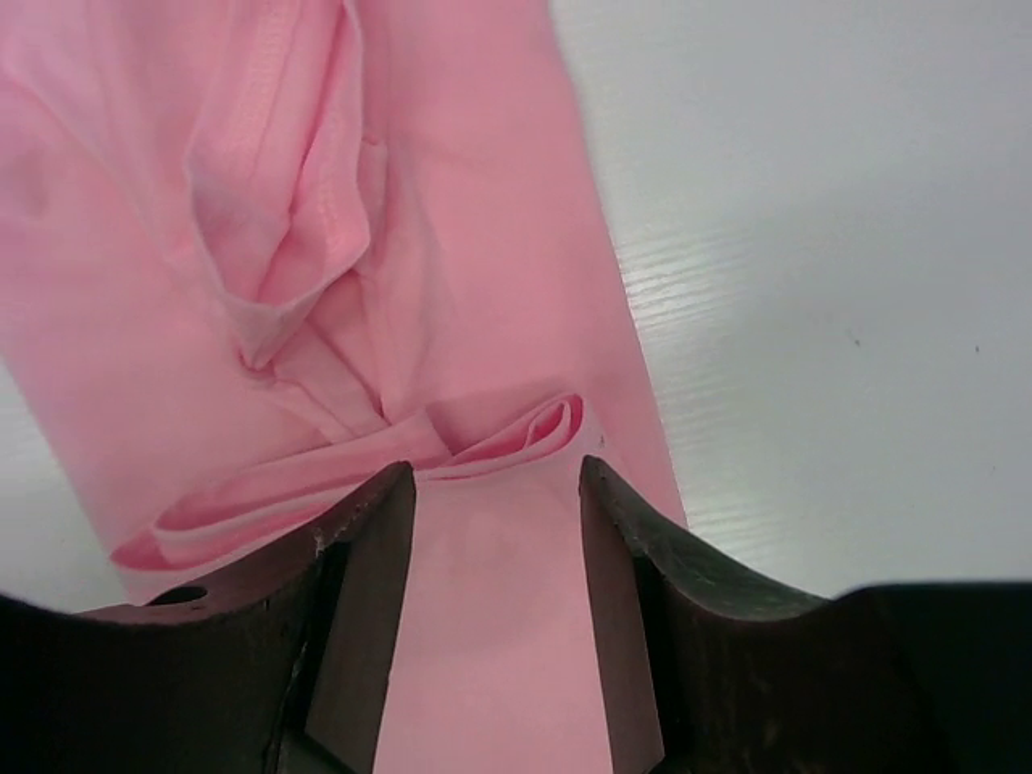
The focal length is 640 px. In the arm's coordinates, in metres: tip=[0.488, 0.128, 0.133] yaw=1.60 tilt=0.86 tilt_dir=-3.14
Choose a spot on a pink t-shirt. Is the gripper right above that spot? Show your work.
Pink t-shirt: at (468, 208)
Spot straight below the gripper: (500, 438)
Gap right in the picture ≈ -0.010 m
Gap up in the picture ≈ 0.086 m
Picture right, in the arm's axes = (cos(yaw), sin(yaw)) = (cos(1.60), sin(1.60)) = (-0.029, 1.000)
Picture up, in the arm's axes = (-sin(yaw), cos(yaw)) = (-1.000, -0.029)
Move = gap right * picture right + gap up * picture up = -0.010 * (-0.029, 1.000) + 0.086 * (-1.000, -0.029) = (-0.086, -0.012) m
Goal = tip + move = (0.488, 0.128) + (-0.086, -0.012) = (0.402, 0.116) m
Distance to move = sqrt((-0.086)^2 + (-0.012)^2) = 0.087 m
Lined up (within 0.02 m)? 0.087 >= 0.02, so no
